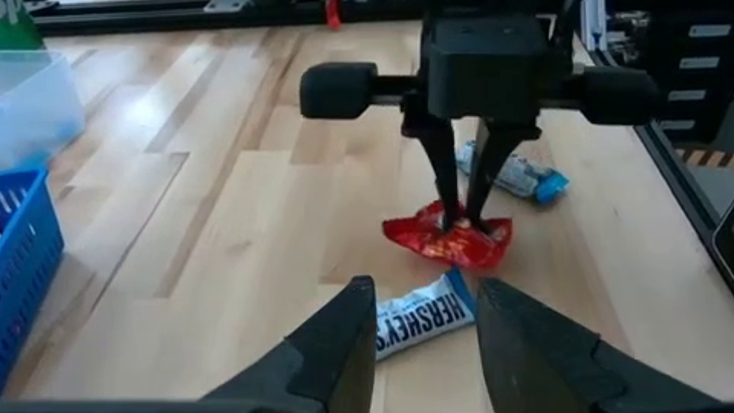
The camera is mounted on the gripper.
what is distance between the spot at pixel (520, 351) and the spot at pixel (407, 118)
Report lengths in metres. 0.209 metres.
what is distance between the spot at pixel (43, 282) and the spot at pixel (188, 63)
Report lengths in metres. 0.331 metres.
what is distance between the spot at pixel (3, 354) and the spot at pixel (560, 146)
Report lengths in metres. 0.378 metres.
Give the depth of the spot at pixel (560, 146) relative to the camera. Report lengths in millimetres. 379 millimetres.
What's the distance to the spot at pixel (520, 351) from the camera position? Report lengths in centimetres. 7.8 centimetres.
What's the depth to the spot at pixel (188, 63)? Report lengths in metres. 0.561 metres.
